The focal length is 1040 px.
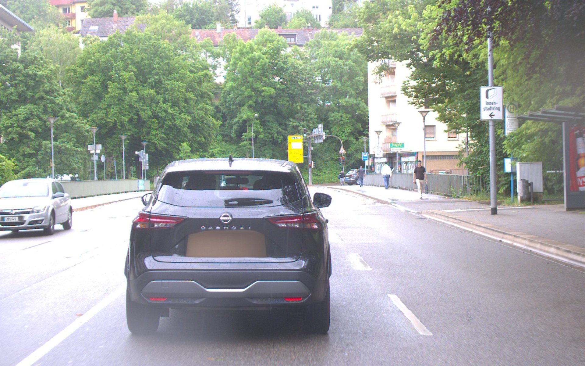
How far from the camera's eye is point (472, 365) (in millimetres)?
8098

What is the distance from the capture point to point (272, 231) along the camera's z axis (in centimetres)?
844

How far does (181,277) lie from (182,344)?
580 mm

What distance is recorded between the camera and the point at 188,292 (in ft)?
27.6

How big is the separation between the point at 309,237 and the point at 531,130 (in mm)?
27305

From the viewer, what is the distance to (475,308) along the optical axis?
1132 cm

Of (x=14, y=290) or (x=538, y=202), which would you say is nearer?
(x=14, y=290)

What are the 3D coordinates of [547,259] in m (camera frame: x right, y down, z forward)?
(4.20, 1.30, 17.10)

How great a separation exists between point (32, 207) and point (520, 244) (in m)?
12.5

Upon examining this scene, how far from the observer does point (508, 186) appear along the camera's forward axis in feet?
138

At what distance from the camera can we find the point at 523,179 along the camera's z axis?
3502 cm

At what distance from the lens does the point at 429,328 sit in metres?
9.87

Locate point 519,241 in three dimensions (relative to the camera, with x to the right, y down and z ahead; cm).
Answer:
(452, 121, 2058)

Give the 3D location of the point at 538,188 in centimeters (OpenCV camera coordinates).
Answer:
(782, 30, 3296)

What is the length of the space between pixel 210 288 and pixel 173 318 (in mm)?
393

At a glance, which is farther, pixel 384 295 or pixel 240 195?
pixel 384 295

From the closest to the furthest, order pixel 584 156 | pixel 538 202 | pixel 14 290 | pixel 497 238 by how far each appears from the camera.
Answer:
pixel 14 290 < pixel 497 238 < pixel 584 156 < pixel 538 202

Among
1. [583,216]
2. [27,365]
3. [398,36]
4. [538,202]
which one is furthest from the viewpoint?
[398,36]

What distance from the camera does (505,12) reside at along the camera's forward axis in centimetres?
2120

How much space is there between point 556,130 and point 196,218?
25.4 m

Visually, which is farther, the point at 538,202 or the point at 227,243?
the point at 538,202

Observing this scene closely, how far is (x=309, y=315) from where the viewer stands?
8.88 metres

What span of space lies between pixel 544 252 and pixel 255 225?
36.4 ft
